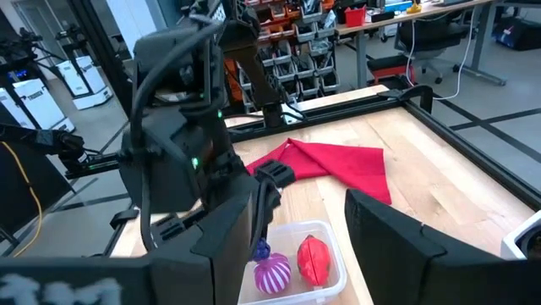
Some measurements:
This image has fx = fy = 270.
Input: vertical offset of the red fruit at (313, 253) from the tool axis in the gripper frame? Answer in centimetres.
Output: down by 20.8 cm
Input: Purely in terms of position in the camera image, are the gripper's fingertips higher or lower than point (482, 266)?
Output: higher
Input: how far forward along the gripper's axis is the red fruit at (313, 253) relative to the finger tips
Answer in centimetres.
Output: 20.7 cm
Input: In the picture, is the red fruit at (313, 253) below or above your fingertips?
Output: below
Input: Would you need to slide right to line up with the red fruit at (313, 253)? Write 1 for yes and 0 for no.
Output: 1
